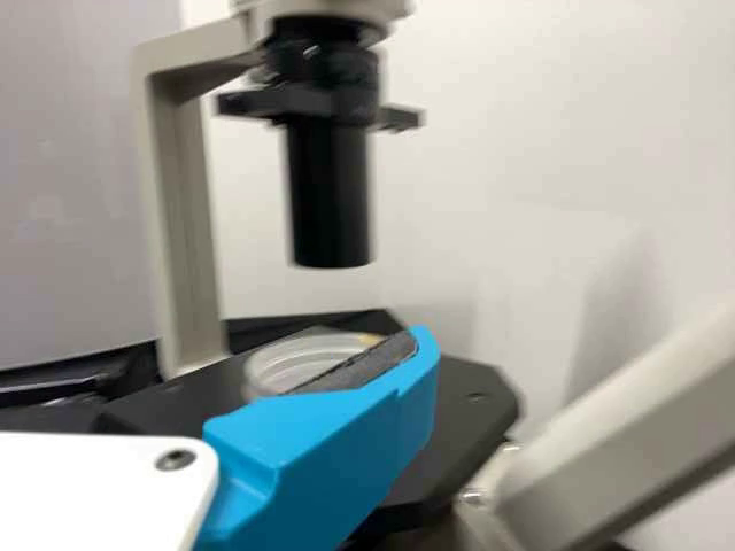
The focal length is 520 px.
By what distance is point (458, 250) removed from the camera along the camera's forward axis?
658mm

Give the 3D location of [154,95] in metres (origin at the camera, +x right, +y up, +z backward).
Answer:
(-0.124, 0.104, -0.303)

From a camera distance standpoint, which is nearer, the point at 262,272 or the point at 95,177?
the point at 95,177

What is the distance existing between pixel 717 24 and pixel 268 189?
626mm

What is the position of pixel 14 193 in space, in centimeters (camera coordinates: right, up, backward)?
(-24.7, 5.7, -36.5)

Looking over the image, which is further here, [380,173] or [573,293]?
[380,173]

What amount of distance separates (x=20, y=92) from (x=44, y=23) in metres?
0.051

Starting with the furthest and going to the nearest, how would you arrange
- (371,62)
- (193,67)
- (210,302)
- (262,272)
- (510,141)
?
(262,272) > (510,141) > (210,302) > (193,67) > (371,62)

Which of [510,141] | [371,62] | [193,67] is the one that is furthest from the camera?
[510,141]

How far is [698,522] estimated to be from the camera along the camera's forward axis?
0.376 m

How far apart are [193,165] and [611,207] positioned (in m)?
0.319

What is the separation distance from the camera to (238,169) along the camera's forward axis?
2.671ft

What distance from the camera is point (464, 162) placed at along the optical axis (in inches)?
24.76

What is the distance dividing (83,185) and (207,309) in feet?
0.457

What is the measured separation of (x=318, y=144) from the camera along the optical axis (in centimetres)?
22.2

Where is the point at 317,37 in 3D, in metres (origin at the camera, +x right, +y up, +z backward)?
(-0.020, 0.094, -0.206)

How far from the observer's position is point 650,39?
14.68 inches

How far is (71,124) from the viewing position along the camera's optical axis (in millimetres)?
375

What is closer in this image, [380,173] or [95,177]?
[95,177]

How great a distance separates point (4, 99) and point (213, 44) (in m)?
0.195

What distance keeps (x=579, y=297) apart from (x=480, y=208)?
7.17 inches

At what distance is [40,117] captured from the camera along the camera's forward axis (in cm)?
36.4

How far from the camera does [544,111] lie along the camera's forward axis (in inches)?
19.09
